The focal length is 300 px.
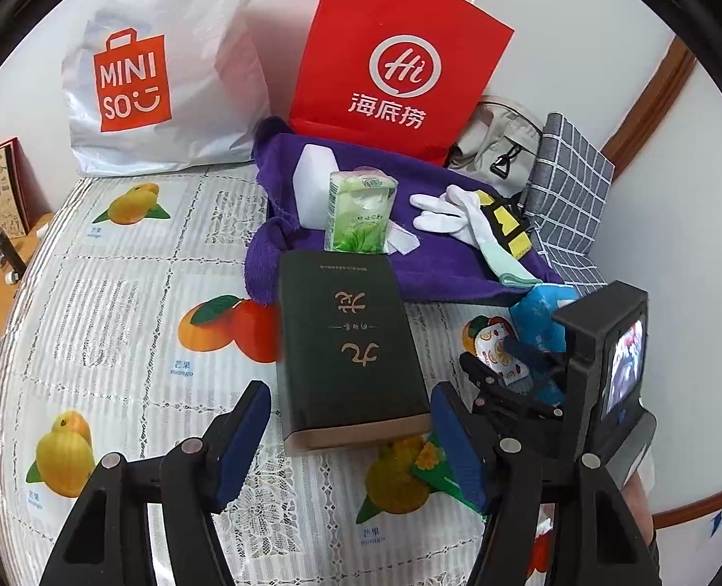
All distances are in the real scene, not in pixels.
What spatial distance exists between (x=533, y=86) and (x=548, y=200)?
249 millimetres

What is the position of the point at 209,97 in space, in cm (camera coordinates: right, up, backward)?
(-13.3, 17.9, -20.2)

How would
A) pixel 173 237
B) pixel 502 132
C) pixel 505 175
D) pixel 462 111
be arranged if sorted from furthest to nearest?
pixel 505 175
pixel 502 132
pixel 462 111
pixel 173 237

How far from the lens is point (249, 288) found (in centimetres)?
21.3

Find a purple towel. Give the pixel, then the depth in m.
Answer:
(434, 259), 0.313 m

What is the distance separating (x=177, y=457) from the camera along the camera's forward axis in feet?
0.20

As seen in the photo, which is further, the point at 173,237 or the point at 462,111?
the point at 462,111

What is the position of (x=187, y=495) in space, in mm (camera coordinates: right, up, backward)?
(-41, -48, -50)

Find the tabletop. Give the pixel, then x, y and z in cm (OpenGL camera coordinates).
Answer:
(128, 312), at (-17.9, -1.3, -17.9)

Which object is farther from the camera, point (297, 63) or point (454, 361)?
point (297, 63)

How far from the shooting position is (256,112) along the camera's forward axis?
0.28 meters

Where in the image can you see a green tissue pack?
[359,213]

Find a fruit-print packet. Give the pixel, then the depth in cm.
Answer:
[499, 349], 28.0 cm

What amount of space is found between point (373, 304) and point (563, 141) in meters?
0.41

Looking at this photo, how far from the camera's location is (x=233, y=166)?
30.6 centimetres

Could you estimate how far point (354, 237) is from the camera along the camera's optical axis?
25.5 cm

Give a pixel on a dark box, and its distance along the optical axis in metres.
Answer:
(351, 346), 0.159 metres

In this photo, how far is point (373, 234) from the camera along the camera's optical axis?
260mm

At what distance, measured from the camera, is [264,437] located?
171mm

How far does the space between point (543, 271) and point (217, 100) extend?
416 millimetres

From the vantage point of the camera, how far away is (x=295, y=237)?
0.858 ft

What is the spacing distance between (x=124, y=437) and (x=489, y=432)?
0.21 metres
